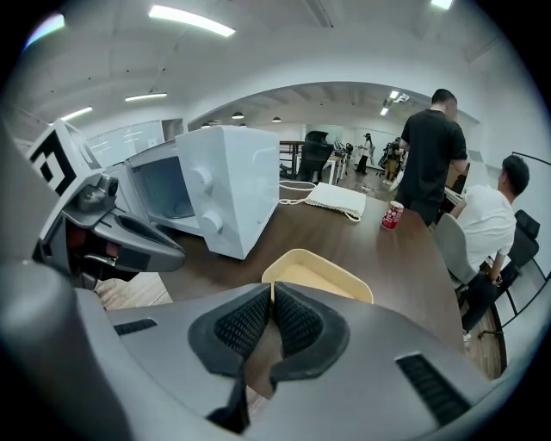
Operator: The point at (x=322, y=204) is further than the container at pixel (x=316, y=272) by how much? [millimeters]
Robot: roughly 245 mm
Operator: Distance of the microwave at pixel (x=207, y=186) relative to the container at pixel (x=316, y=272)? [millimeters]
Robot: roughly 247 mm
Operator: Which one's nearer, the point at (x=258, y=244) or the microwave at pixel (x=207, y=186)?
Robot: the microwave at pixel (x=207, y=186)
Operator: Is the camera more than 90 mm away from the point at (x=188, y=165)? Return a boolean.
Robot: true
